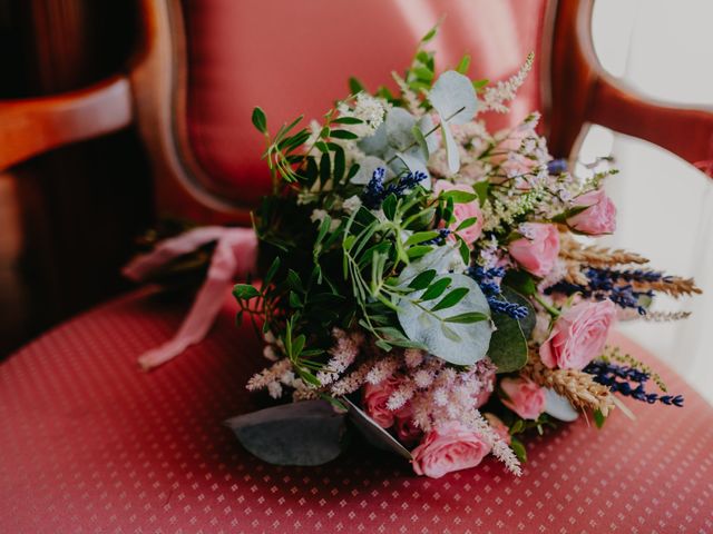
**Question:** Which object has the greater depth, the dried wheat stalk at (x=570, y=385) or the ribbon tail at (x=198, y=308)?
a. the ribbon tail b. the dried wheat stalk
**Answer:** a

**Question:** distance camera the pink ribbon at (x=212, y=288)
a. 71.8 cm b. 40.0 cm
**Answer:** a

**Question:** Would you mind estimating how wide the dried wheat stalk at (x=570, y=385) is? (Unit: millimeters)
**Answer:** 16 mm

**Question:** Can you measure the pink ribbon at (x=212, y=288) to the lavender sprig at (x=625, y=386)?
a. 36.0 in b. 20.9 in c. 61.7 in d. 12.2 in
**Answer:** d

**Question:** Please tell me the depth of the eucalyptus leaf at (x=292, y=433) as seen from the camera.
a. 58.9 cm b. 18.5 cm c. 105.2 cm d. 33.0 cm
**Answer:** a

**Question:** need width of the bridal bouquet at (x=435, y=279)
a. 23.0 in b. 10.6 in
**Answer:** b

